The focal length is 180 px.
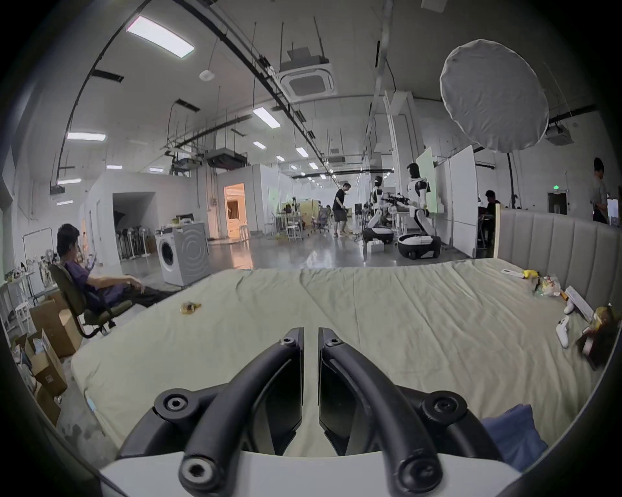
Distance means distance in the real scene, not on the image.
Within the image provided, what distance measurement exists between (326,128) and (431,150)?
16.358 feet

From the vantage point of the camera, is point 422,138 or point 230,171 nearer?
point 422,138

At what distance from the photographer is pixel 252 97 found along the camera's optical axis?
4002 mm

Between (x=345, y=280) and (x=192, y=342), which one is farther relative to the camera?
(x=345, y=280)

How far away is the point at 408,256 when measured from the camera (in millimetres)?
2733

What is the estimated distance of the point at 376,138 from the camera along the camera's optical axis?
6123 mm

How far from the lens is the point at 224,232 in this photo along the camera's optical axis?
711.1cm

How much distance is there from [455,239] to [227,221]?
7.562 metres

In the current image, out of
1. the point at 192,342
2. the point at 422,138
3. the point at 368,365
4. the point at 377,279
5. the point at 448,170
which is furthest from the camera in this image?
the point at 422,138

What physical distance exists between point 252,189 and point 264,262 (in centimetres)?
446.4

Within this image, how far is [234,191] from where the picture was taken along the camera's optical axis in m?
7.028

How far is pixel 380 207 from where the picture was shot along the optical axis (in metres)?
3.791

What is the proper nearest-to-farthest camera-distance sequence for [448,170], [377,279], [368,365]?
1. [368,365]
2. [377,279]
3. [448,170]

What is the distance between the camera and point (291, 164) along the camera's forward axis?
24.668 feet

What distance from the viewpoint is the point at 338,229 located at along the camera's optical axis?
21.305 ft

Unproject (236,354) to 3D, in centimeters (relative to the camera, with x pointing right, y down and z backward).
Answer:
(-19.1, 26.7, -39.8)

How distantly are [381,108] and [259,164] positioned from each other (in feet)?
16.692

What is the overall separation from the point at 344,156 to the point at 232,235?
5.687 m

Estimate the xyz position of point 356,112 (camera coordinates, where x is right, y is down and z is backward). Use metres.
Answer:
(1.672, -5.099, -5.497)

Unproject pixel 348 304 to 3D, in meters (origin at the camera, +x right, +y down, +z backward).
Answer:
(0.136, 0.200, -0.641)

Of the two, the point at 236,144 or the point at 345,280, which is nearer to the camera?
the point at 345,280

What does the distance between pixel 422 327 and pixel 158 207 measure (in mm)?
7711

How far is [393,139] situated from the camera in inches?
202.98
